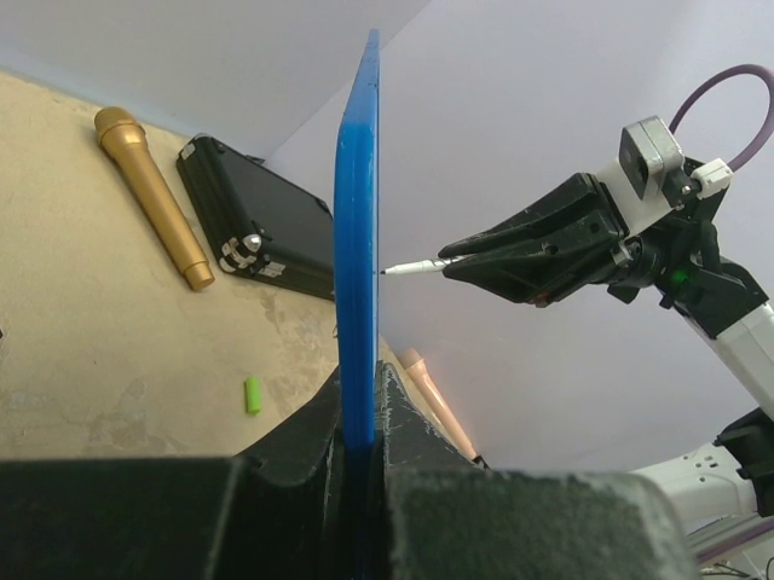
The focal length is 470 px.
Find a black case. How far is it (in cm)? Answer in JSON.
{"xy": [261, 222], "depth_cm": 59.7}
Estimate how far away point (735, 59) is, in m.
0.728
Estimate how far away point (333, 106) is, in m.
0.943
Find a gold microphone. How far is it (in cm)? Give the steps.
Position in the image: (151, 193)
Edge pixels: (104, 109), (212, 282)
Size in the image = √((212 − 104)² + (282 − 109)²) = 204 px
Real size ≈ 23.2 cm
Distance from the camera = focal length × real size / size in the image = 470 × 23.2 / 204 = 53.5 cm
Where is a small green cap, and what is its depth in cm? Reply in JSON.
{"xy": [253, 393], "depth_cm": 47.5}
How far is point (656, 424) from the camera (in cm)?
78.2
